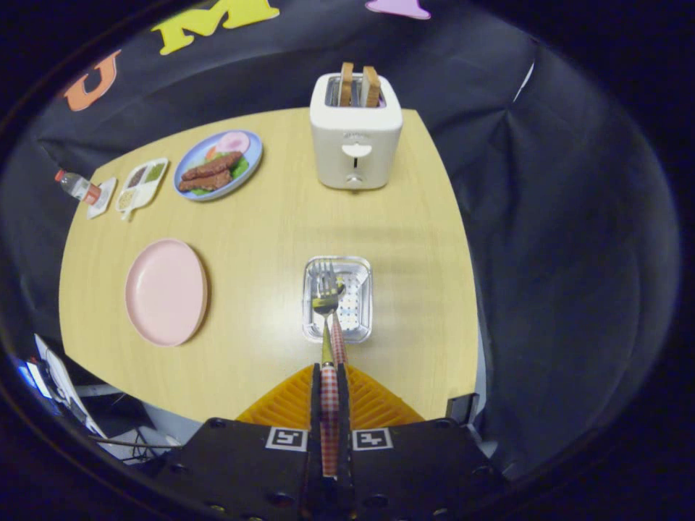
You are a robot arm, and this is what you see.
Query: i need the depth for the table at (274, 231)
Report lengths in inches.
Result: About 14.5 in from the camera.
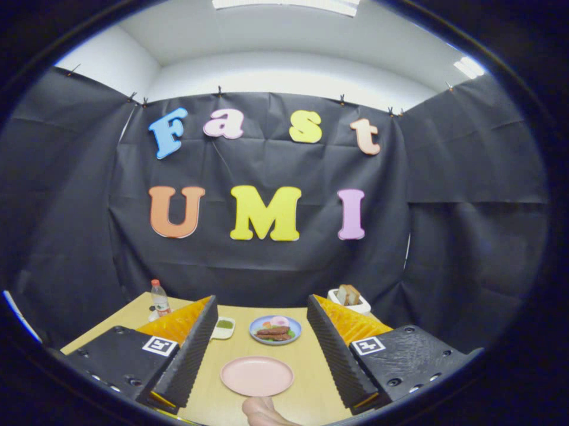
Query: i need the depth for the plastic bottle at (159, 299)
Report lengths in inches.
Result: About 19.6 in from the camera.
